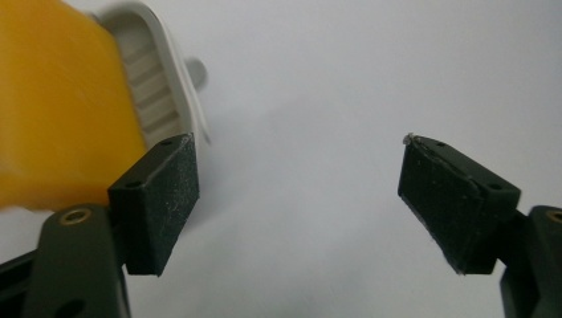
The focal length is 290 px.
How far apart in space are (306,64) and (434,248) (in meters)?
0.17

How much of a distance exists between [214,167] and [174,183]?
4.39 inches

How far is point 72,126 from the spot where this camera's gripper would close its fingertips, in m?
0.09

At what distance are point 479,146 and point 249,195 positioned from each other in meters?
0.20

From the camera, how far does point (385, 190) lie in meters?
0.21

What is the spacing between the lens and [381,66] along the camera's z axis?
25.5 cm

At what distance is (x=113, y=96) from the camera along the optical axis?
15.0cm

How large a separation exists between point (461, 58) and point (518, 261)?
266 millimetres

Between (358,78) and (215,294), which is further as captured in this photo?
(358,78)

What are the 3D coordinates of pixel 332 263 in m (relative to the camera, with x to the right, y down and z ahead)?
(0.033, 0.068, 0.189)

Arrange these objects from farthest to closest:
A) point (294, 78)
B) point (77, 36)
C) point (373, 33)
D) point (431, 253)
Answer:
point (373, 33) > point (294, 78) > point (431, 253) > point (77, 36)

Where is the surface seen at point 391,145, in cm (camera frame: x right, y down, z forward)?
(8.8, -1.1, 22.9)

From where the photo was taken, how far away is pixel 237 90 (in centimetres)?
22.2

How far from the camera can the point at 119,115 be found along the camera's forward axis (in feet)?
0.49

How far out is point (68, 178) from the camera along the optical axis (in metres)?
0.10

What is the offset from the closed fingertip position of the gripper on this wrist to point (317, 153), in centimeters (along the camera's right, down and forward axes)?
(2.2, 0.0, 10.8)

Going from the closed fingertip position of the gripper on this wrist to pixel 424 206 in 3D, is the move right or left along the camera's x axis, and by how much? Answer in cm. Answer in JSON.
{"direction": "right", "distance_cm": 4.2}

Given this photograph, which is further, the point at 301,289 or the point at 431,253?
the point at 431,253

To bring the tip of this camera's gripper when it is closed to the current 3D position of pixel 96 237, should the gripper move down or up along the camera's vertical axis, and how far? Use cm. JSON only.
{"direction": "down", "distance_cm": 2.2}

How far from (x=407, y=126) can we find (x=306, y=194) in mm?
106

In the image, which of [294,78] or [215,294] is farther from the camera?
[294,78]

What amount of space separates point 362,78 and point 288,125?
0.270ft

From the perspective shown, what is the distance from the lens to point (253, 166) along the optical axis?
203mm

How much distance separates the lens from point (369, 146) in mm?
225

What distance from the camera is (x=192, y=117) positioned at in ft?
0.54

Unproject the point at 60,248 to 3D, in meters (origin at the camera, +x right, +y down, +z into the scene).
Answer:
(-0.046, 0.019, 0.060)

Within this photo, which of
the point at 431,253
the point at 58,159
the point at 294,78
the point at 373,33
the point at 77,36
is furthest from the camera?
the point at 373,33
